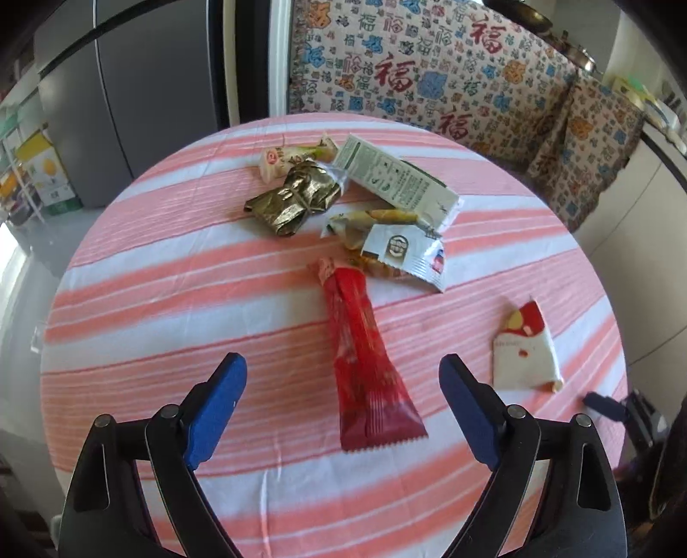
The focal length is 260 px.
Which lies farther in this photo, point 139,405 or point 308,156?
point 308,156

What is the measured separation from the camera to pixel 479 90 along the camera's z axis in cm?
59.3

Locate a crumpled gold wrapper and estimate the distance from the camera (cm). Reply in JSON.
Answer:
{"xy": [292, 200], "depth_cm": 19.5}

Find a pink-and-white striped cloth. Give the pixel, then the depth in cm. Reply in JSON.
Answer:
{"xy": [171, 301], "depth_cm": 16.0}

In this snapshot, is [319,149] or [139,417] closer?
[139,417]

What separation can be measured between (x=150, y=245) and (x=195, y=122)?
78.9cm

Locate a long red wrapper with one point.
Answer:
(364, 369)

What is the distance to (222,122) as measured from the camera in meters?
0.704

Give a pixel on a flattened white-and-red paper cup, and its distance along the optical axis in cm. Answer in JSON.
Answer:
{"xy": [525, 352], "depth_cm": 15.3}

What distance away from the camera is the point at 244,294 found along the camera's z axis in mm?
171

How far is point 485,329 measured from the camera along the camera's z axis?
0.592 feet

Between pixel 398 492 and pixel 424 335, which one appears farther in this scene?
pixel 424 335

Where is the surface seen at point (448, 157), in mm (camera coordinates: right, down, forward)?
(158, -182, 328)

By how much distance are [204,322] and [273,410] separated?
0.232 ft

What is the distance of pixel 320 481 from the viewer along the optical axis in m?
0.116

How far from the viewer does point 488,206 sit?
10.72 inches

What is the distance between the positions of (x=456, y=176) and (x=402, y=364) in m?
0.261

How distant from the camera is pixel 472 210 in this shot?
0.854 ft

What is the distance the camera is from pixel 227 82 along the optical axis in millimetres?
584

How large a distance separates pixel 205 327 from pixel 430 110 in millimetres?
882

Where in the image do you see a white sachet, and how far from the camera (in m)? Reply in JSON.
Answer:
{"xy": [407, 258], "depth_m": 0.148}

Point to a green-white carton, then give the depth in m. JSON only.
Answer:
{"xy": [390, 176], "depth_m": 0.203}

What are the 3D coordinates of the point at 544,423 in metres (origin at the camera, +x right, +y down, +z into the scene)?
(0.070, 0.047, 0.062)
